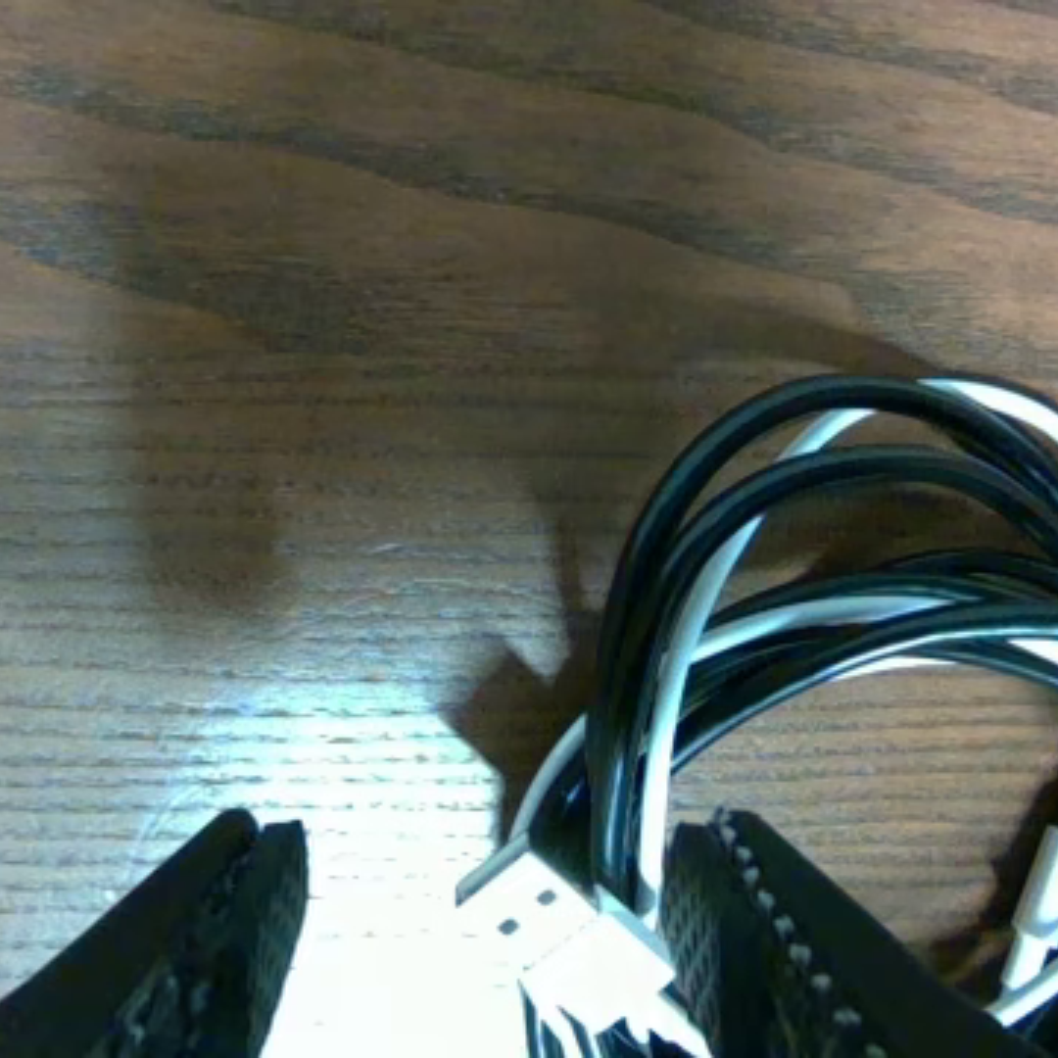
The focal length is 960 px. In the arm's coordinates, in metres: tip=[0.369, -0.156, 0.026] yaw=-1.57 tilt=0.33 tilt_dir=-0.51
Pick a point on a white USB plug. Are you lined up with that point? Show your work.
White USB plug: pixel (539, 906)
Where the gripper would land: (441, 735)
Error right in the image ~ 0.010 m
Error up in the image ~ -0.013 m
Image right, in the arm's axes = (cos(yaw), sin(yaw)) = (cos(-1.57), sin(-1.57)) = (0.001, -1.000)
Image up, in the arm's axes = (-sin(yaw), cos(yaw)) = (1.000, 0.001)
Move = error right * image right + error up * image up = 0.010 * (0.001, -1.000) + (-0.013) * (1.000, 0.001) = (-0.013, -0.010) m
Goal = tip + move = (0.369, -0.156) + (-0.013, -0.010) = (0.356, -0.166) m
Length of the move = sqrt((-0.013)**2 + (-0.010)**2) = 0.016 m
Lined up (within 0.02 m)? 0.016 < 0.02, so yes
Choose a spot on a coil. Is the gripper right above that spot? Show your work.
Coil: pixel (927, 633)
Where the gripper would land: (441, 735)
Error right in the image ~ 0.059 m
Error up in the image ~ 0.018 m
Image right, in the arm's axes = (cos(yaw), sin(yaw)) = (cos(-1.57), sin(-1.57)) = (0.001, -1.000)
Image up, in the arm's axes = (-sin(yaw), cos(yaw)) = (1.000, 0.001)
Move = error right * image right + error up * image up = 0.059 * (0.001, -1.000) + 0.018 * (1.000, 0.001) = (0.018, -0.059) m
Goal = tip + move = (0.369, -0.156) + (0.018, -0.059) = (0.387, -0.215) m
Length of the move = sqrt(0.018**2 + (-0.059)**2) = 0.062 m
Lined up (within 0.02 m)? 0.062 >= 0.02, so no
